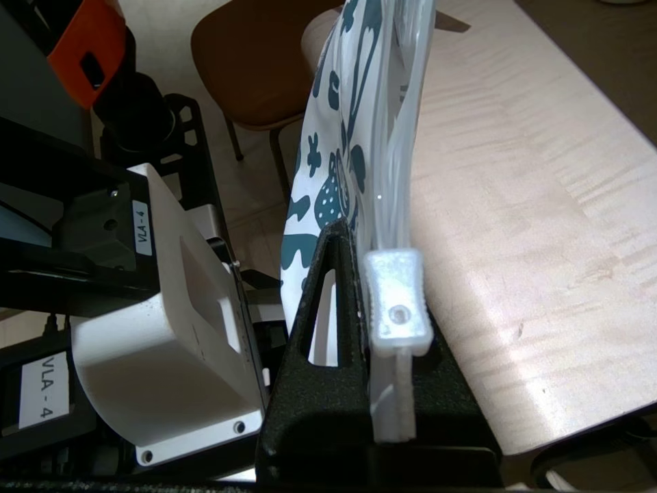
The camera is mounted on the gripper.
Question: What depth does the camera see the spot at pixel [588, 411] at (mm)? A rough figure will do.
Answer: The image puts the spot at pixel [588, 411] at a depth of 273 mm.

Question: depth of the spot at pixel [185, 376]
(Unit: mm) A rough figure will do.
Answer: The range from the camera to the spot at pixel [185, 376] is 301 mm.

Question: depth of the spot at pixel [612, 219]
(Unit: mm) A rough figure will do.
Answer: The camera is separated from the spot at pixel [612, 219] by 329 mm.

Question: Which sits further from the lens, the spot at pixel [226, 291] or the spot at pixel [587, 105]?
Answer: Comparing the spot at pixel [226, 291] and the spot at pixel [587, 105], the more distant object is the spot at pixel [226, 291].

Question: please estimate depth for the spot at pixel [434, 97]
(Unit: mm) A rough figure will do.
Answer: The spot at pixel [434, 97] sits 407 mm from the camera.

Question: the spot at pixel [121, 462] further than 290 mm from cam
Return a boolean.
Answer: true

